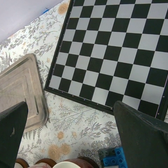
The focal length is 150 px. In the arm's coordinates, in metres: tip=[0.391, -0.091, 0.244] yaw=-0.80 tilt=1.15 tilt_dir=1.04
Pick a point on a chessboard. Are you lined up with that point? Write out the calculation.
Chessboard: pixel (124, 45)
Where the gripper would land if it went straight down: (125, 110)
Gap right in the image ~ 0.016 m
Gap up in the image ~ 0.148 m
Image right, in the arm's axes = (cos(yaw), sin(yaw)) = (cos(-0.80), sin(-0.80)) = (0.697, -0.717)
Image up, in the arm's axes = (-sin(yaw), cos(yaw)) = (0.717, 0.697)
Move = gap right * image right + gap up * image up = 0.016 * (0.697, -0.717) + 0.148 * (0.717, 0.697) = (0.117, 0.092) m
Goal = tip + move = (0.391, -0.091) + (0.117, 0.092) = (0.508, 0.001) m
Distance to move = sqrt(0.117**2 + 0.092**2) = 0.149 m
Lined up (within 0.02 m)? 0.149 >= 0.02, so no
